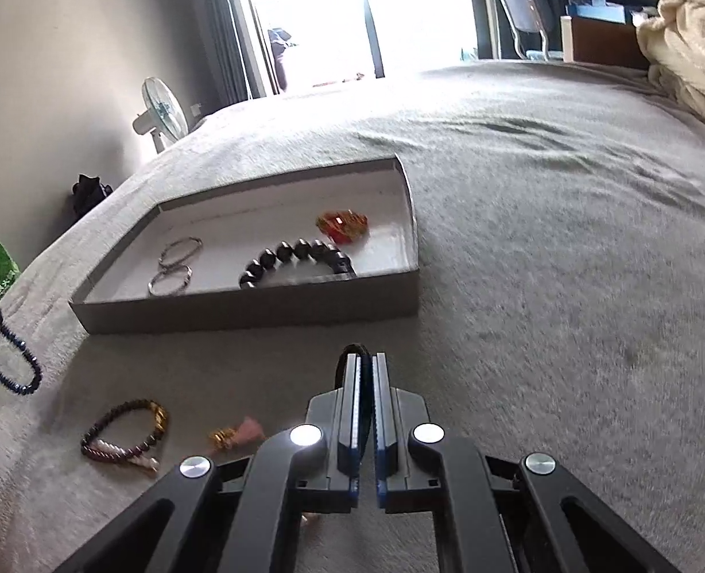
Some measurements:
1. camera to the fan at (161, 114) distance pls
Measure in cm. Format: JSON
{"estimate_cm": 147.5}
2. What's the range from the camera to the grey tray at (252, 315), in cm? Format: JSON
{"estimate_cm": 22.0}
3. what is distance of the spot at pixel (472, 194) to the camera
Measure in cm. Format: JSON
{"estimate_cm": 31.0}
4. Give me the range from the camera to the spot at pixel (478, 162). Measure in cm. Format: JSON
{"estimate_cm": 36.5}
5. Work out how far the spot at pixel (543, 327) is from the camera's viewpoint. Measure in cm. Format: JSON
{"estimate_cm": 18.2}
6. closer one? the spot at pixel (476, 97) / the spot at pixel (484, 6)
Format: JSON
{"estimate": "spot at pixel (476, 97)"}
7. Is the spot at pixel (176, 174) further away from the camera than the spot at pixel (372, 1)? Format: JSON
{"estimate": false}
